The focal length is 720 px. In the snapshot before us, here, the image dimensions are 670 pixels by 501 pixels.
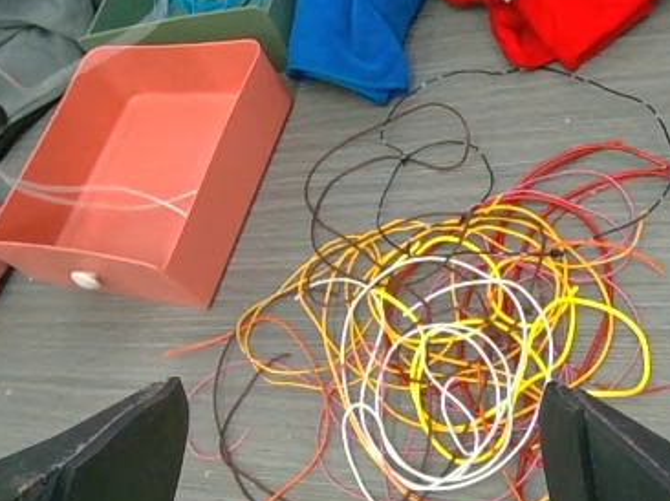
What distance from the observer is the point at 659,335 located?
38.2cm

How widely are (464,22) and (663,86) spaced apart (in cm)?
16.4

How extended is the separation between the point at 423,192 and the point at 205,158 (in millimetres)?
196

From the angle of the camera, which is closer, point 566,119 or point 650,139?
point 650,139

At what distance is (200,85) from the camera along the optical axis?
62.5 centimetres

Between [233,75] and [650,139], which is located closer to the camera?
[650,139]

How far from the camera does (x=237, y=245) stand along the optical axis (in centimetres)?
53.8

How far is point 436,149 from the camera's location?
0.510 metres

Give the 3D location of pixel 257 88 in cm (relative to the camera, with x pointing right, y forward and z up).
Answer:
(-5.6, 54.3, 11.7)

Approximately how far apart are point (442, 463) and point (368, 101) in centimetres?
28.7

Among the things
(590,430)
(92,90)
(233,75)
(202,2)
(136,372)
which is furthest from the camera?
(202,2)

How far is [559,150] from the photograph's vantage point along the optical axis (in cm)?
46.8

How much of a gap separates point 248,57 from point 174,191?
12.0 centimetres

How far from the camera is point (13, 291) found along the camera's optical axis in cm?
61.3

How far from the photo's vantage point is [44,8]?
0.714 meters

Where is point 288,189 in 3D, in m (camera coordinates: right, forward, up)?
(-0.034, 0.547, 0.045)

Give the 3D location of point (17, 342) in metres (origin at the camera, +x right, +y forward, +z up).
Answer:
(-0.253, 0.581, -0.075)

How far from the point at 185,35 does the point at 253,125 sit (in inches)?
4.50

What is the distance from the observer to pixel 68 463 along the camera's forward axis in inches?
3.84

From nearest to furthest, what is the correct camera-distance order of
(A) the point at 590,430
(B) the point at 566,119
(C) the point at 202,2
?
(A) the point at 590,430
(B) the point at 566,119
(C) the point at 202,2

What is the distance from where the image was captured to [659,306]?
39.0cm

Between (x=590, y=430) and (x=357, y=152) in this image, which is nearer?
(x=590, y=430)

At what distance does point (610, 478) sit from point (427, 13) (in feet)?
1.710
